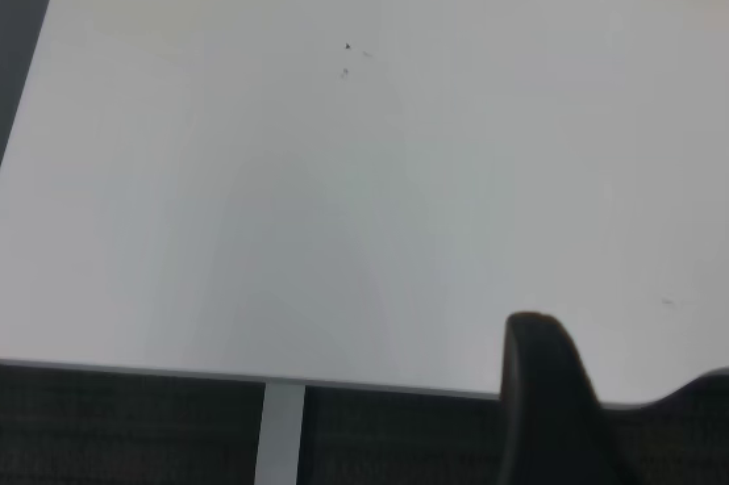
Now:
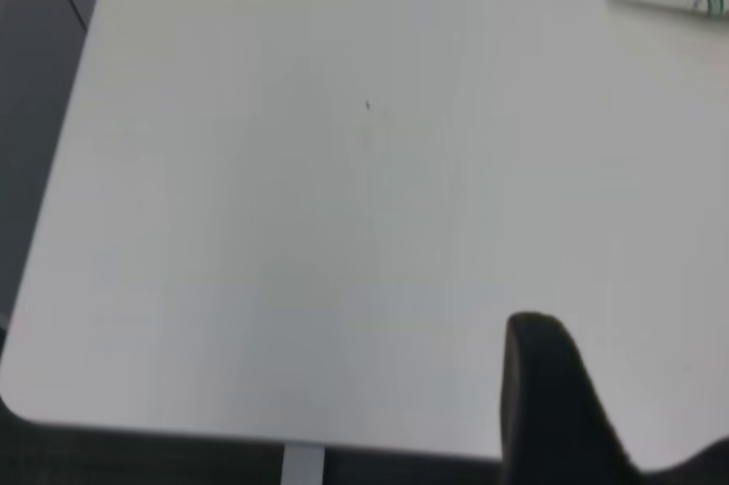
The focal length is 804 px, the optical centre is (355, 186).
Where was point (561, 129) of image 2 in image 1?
[547, 67]
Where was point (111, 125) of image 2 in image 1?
[79, 60]
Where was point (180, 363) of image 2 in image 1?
[153, 301]
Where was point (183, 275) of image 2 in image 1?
[156, 212]
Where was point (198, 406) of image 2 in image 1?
[171, 345]
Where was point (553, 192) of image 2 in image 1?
[539, 130]
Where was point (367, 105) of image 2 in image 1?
[348, 42]
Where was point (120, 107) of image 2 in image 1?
[89, 41]
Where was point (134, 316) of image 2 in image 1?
[105, 253]
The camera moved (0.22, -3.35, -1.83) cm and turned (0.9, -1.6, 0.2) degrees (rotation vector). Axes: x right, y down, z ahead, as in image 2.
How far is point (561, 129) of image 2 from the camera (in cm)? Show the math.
Match in image 1: (547, 67)
Lens distortion: small
Without the rotation = (547, 67) rotated by (-0.9, 1.6, -0.2) degrees = (570, 78)
Parallax in y = 78 - 129 = -51 px
Pixels from centre = 78 - 186 = -108 px
Depth = (focal length * move down - pixels from centre * move ahead) / parallax = (804 * (-3.35) - (-108) * (-1.83)) / (-51) = (-2693.4 - 197.64) / (-51) = -2891.04 / (-51) = 56.7 cm
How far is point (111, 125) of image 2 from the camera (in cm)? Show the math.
Match in image 1: (79, 60)
Lens distortion: small
Without the rotation = (79, 60) rotated by (-0.9, 1.6, -0.2) degrees = (104, 75)
Parallax in y = 75 - 125 = -50 px
Pixels from centre = 75 - 186 = -111 px
Depth = (focal length * move down - pixels from centre * move ahead) / parallax = (804 * (-3.35) - (-111) * (-1.83)) / (-50) = (-2693.4 - 203.13) / (-50) = -2896.53 / (-50) = 57.9 cm
